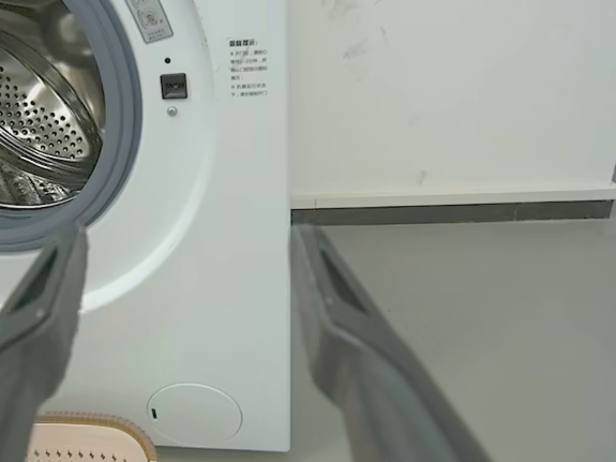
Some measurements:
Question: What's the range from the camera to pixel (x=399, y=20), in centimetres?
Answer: 100.8

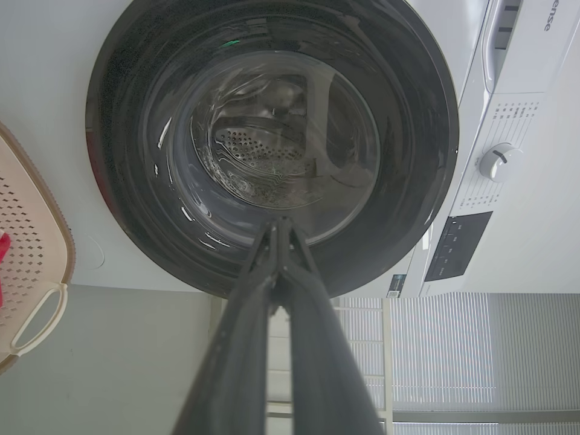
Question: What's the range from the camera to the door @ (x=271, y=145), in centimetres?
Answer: 49.3

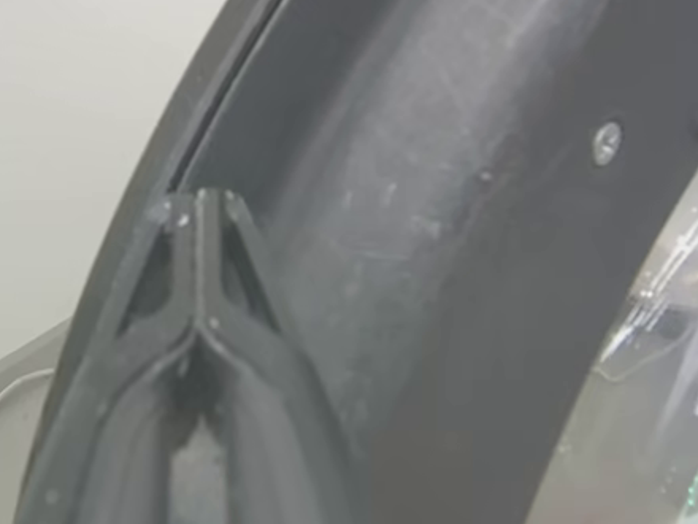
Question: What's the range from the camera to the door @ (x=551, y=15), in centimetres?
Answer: 11.8

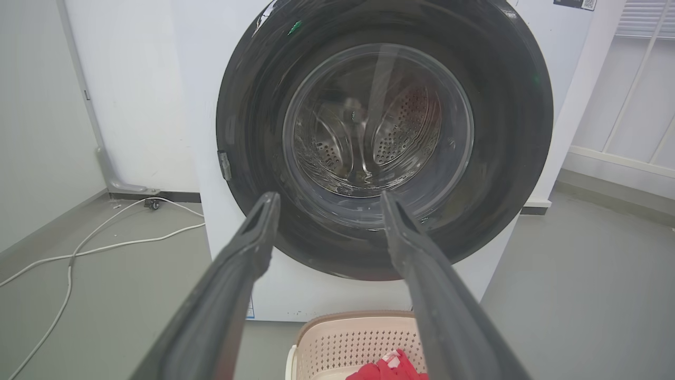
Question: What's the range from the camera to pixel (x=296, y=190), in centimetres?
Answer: 47.6

